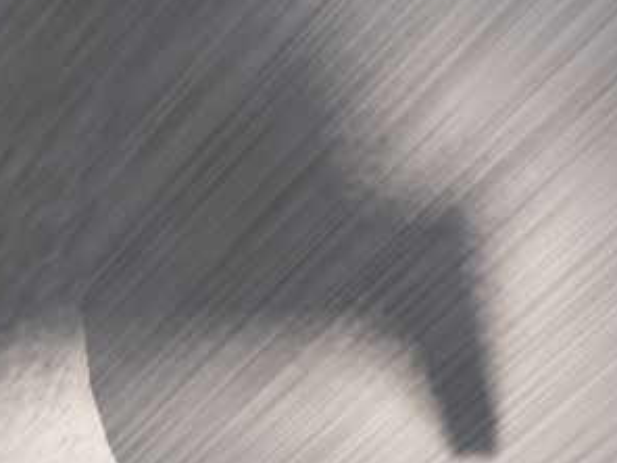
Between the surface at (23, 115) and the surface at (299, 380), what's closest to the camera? the surface at (23, 115)
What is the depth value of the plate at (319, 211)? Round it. roughly 12 centimetres
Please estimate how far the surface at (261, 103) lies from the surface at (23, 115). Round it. roughly 4 centimetres
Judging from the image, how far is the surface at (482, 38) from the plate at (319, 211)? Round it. roughly 4 centimetres
